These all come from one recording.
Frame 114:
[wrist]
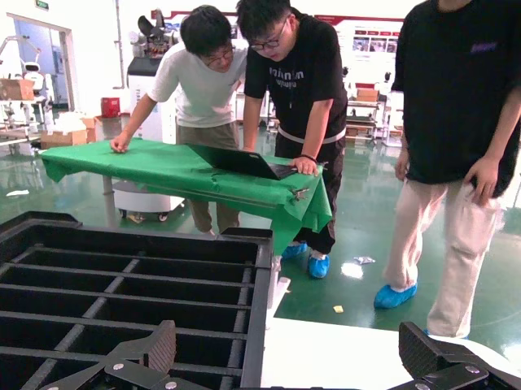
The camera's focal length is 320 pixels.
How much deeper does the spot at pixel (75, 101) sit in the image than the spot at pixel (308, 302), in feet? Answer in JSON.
{"answer_ft": 15.5}
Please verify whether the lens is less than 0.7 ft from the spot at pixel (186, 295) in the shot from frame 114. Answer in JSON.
{"answer": false}
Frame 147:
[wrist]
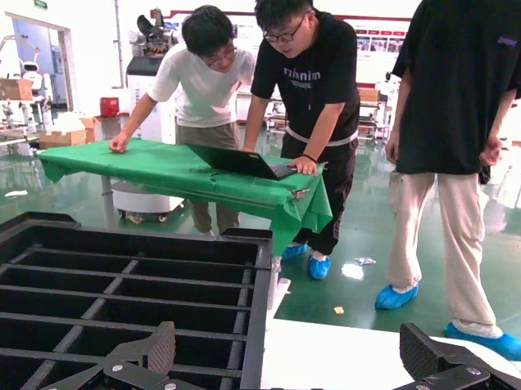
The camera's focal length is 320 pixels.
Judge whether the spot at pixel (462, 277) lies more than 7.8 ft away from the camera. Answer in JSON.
{"answer": false}
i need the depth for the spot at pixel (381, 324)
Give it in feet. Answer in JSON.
{"answer_ft": 5.1}
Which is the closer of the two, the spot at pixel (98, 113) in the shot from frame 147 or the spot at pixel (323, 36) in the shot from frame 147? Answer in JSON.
{"answer": "spot at pixel (323, 36) in the shot from frame 147"}
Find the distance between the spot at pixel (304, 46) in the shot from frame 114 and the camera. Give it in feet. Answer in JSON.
{"answer_ft": 4.0}
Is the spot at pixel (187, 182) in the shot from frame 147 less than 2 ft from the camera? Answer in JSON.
{"answer": false}
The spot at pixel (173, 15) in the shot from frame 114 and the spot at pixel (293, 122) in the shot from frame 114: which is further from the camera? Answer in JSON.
{"answer": "spot at pixel (173, 15) in the shot from frame 114"}
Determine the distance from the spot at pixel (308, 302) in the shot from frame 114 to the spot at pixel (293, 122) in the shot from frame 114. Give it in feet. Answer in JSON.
{"answer_ft": 3.1}
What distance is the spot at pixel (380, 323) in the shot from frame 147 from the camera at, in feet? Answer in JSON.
{"answer_ft": 5.1}
